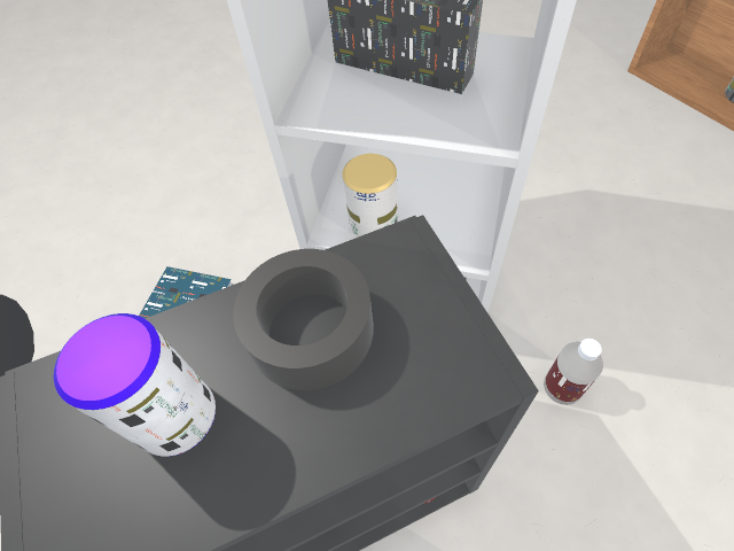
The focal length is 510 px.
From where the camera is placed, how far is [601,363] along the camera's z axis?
2.468 feet

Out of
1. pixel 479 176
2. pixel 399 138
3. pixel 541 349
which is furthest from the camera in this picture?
pixel 541 349

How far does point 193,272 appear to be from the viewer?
1013 mm

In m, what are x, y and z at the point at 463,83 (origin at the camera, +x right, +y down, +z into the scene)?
(0.111, -0.219, 0.573)

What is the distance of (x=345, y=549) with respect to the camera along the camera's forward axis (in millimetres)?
733

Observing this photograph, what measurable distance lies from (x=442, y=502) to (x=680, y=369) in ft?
1.567

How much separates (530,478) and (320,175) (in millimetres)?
569

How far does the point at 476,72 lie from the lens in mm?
604

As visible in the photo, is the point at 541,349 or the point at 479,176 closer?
the point at 479,176

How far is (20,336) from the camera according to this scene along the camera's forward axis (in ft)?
1.857

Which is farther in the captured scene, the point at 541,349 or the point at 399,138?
the point at 541,349

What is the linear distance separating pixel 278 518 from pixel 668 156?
45.50 inches

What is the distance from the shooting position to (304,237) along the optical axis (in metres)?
0.744

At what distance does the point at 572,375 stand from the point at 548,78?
47.5 centimetres

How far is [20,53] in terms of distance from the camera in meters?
1.501

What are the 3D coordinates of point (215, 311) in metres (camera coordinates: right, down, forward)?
(-0.142, 0.034, 0.481)

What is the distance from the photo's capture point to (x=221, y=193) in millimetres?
1151

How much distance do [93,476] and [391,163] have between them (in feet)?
1.597

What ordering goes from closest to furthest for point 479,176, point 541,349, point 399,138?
point 399,138 → point 479,176 → point 541,349

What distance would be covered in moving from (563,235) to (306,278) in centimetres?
73.5

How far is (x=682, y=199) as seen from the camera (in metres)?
1.061

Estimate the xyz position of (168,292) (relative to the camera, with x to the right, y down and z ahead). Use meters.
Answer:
(-0.383, 0.032, 0.991)
